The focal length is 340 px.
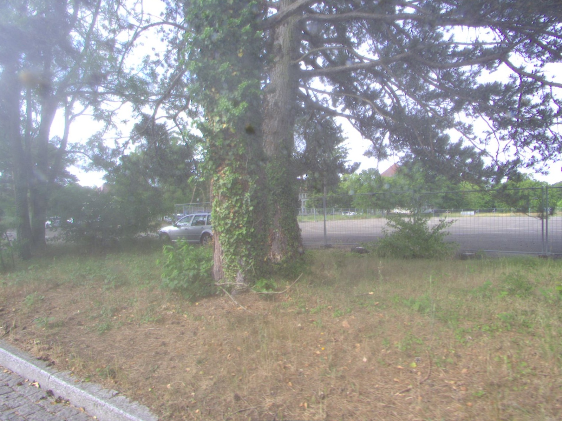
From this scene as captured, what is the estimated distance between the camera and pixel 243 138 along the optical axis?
4620mm

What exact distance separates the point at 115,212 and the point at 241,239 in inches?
347

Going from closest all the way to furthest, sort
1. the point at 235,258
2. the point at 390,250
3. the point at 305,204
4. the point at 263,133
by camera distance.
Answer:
1. the point at 235,258
2. the point at 263,133
3. the point at 390,250
4. the point at 305,204

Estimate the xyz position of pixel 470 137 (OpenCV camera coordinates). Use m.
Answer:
(4.85, -1.81, 8.76)

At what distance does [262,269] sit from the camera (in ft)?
15.8

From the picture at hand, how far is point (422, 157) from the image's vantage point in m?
13.2

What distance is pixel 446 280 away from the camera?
566cm

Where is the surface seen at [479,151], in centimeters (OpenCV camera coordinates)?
(577, -165, 989)

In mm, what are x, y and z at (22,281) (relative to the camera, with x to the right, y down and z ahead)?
(-4547, 1210, 6170)

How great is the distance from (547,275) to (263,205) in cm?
510

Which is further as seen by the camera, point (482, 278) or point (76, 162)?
point (76, 162)

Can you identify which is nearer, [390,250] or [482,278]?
[482,278]

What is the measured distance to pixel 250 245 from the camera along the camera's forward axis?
185 inches

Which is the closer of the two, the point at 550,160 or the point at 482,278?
the point at 482,278

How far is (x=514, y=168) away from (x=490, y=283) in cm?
463

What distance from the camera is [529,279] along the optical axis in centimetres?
538

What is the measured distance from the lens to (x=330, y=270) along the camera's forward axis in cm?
667

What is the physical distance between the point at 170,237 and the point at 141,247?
210 cm

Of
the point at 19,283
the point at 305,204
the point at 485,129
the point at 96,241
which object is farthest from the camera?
the point at 305,204

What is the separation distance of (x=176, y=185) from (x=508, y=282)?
10694mm

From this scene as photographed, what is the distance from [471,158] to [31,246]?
43.2 feet

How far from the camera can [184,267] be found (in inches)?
193

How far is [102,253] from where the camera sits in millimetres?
11756
